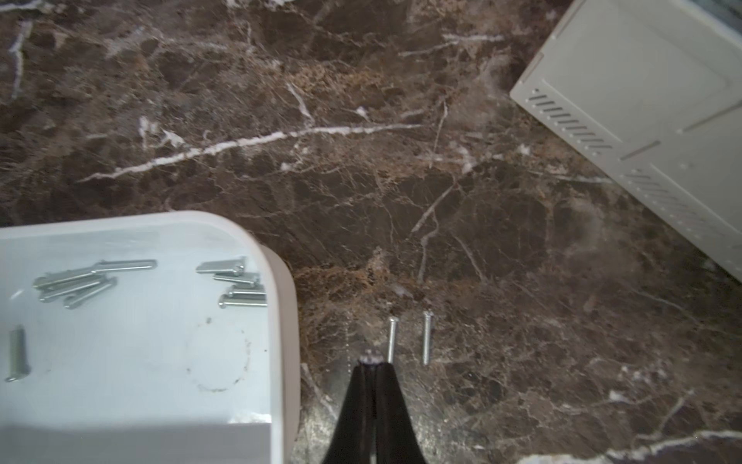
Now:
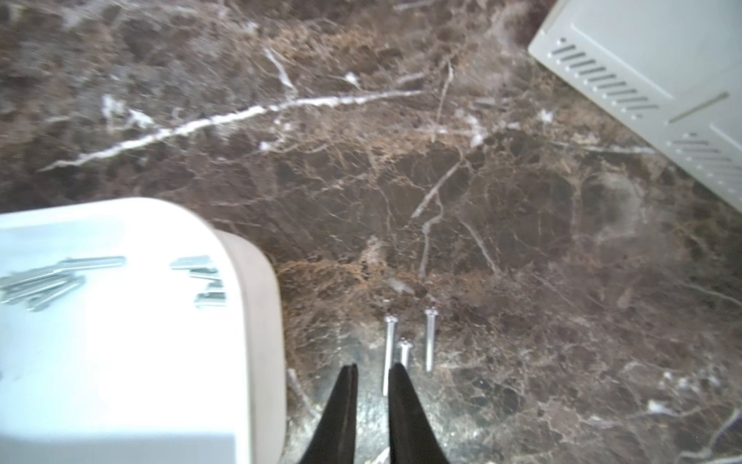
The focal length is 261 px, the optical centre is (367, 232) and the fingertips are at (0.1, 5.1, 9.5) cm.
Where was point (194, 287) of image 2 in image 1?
[217, 289]
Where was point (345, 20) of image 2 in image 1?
[357, 62]
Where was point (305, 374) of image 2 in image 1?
[316, 367]
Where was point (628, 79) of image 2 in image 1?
[588, 124]
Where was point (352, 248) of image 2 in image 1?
[360, 257]
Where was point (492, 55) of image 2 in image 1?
[480, 98]
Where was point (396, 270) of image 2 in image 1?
[398, 277]
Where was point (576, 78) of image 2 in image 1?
[548, 120]
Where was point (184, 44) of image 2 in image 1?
[215, 75]
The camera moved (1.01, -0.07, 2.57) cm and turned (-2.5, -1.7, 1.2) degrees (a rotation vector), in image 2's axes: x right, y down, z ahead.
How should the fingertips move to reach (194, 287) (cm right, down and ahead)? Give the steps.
Same point in image 1: (217, 289)
Lens distortion: small
Corrected for the turn = (217, 289) rotated by (2.5, 1.7, -1.2) degrees = (229, 279)
Shift in x = 229 − 194 = 35 px
Pixels from centre = 229 − 367 = -138 px
Depth = (focal length × move right − pixels from centre × move ahead) / shift = (261 × 1.01 − (-138) × 2.57) / 35 = (263.61 − (-354.66)) / 35 = 618.27 / 35 = 17.7 cm
Right of the camera ≈ -11.8 cm
Down from the camera ≈ 3.5 cm
Offset = (right, down, depth) − fingertips = (-11.8, 3.5, 17.7) − (0.1, 5.1, 9.5) = (-11.9, -1.6, 8.2) cm
Would the fingertips close on that exact spot? no
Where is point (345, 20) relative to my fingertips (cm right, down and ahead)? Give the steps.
Same point in image 1: (357, 62)
Lens distortion: small
Corrected for the turn = (357, 62) rotated by (2.5, 1.7, -1.2) degrees = (361, 46)
Shift in y = 46 − 20 = 26 px
Pixels from centre = 46 − 232 = -186 px
Depth = (focal length × move down − pixels from centre × move ahead) / shift = (261 × (-0.07) − (-186) × 2.57) / 26 = (-18.27 − (-478.02)) / 26 = 459.75 / 26 = 17.7 cm
Right of the camera ≈ -1.5 cm
Down from the camera ≈ -13.5 cm
Offset = (right, down, depth) − fingertips = (-1.5, -13.5, 17.7) − (0.1, 5.1, 9.5) = (-1.6, -18.6, 8.2) cm
Would the fingertips close on that exact spot? no
